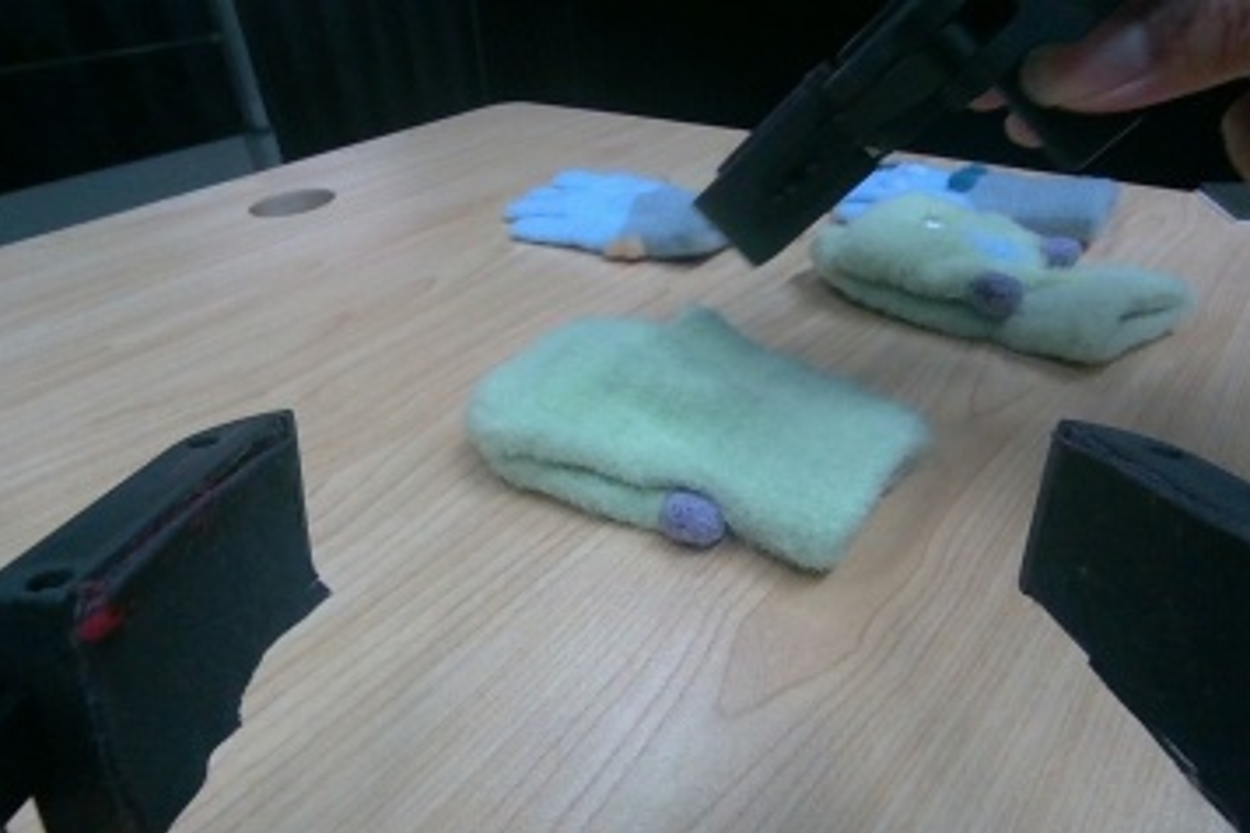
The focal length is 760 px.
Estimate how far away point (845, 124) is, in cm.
16.3
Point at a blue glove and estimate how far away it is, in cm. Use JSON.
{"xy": [614, 215], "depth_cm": 35.7}
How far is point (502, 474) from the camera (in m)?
0.207
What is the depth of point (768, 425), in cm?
19.7
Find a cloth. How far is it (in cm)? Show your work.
Pixel: (639, 414)
Edge pixels: (512, 359), (876, 497)
Apparent size = sqrt((876 - 512)**2 + (497 - 359)**2) = 389 px
Real size ~ 10.4 cm
Depth = focal length * real size / apparent size = 760 * 10.4 / 389 = 20.3 cm
